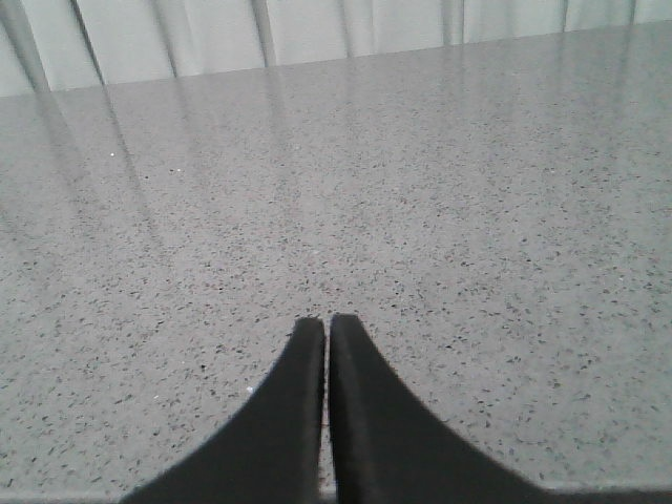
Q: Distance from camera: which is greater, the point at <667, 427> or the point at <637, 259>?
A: The point at <637, 259>.
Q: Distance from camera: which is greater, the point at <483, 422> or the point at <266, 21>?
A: The point at <266, 21>.
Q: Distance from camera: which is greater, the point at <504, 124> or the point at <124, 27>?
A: The point at <124, 27>.
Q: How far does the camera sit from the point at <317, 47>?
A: 70.9 cm.
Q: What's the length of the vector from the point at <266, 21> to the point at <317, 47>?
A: 7.6 cm.
